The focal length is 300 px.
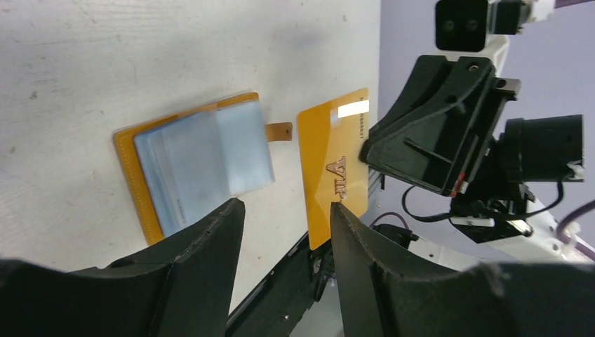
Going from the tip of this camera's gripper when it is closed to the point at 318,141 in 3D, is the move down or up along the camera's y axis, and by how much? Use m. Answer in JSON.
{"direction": "up", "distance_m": 0.033}

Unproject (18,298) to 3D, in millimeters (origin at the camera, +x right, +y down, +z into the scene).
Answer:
(-32, 14, 34)

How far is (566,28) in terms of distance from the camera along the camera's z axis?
510 millimetres

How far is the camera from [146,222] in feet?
0.819

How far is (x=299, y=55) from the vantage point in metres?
0.405

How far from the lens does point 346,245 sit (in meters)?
0.101

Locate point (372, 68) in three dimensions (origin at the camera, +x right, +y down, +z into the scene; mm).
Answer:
(165, -222, 647)

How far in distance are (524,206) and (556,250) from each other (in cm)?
6.6

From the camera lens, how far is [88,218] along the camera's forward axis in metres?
0.215

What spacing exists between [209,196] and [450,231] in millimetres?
698

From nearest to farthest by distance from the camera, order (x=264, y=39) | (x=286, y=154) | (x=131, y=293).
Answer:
(x=131, y=293) < (x=264, y=39) < (x=286, y=154)

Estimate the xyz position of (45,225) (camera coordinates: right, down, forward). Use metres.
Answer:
(-0.161, 0.034, 0.194)

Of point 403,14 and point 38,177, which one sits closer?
point 38,177

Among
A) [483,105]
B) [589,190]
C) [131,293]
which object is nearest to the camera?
[131,293]

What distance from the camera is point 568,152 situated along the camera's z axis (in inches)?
9.40

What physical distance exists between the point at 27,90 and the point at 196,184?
0.135 meters

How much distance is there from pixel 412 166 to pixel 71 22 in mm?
240

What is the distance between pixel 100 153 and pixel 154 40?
9.6 centimetres

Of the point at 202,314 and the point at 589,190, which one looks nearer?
the point at 202,314

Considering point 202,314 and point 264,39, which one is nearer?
point 202,314

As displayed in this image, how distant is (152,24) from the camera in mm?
230

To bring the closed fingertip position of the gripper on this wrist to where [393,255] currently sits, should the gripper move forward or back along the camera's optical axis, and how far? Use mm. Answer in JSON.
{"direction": "back", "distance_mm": 68}

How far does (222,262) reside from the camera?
11.0 cm

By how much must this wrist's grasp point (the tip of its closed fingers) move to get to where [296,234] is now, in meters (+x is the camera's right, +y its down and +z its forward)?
(0.006, 0.081, 0.335)

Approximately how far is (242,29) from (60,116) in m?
0.188

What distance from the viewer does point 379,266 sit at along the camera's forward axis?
7.0cm

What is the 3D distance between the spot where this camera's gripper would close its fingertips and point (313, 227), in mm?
36
